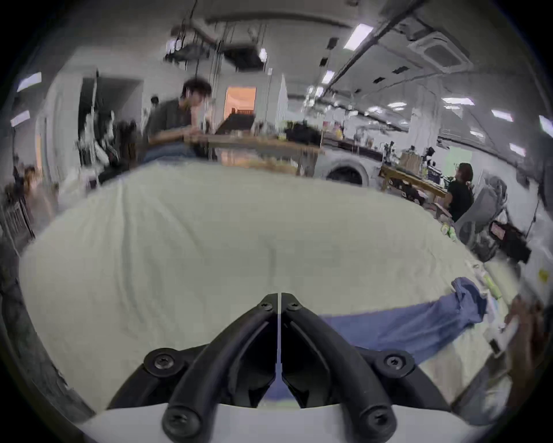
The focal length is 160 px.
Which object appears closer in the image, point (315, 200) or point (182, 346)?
point (182, 346)

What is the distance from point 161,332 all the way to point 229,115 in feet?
3.805

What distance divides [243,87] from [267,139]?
555.5cm

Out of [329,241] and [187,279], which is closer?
[187,279]

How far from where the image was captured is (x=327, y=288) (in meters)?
0.270

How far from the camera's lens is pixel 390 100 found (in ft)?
16.713

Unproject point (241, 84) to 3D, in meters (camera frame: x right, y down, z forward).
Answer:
(-1.251, -4.924, 4.437)

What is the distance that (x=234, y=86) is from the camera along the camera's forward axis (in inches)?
175.82

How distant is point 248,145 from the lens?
3.426ft

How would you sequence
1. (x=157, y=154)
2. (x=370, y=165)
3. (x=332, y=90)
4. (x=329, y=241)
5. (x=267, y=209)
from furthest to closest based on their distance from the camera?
(x=332, y=90) → (x=370, y=165) → (x=157, y=154) → (x=267, y=209) → (x=329, y=241)

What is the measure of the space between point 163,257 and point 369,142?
1.610 metres

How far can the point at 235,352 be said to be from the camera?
57mm

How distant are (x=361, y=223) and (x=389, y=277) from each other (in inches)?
9.44

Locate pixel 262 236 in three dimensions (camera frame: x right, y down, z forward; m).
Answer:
(-0.031, 0.032, 0.368)

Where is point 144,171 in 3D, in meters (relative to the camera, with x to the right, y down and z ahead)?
(-0.667, -0.254, 0.627)

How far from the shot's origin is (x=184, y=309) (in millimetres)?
189

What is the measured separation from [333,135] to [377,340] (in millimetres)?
1417

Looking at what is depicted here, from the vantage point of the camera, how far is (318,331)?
0.218ft

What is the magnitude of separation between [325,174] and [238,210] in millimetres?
1047

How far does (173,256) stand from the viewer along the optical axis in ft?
0.865

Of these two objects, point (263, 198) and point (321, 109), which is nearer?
point (263, 198)

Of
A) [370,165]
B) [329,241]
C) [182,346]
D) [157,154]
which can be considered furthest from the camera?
[370,165]

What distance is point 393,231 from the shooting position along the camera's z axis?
0.501 m
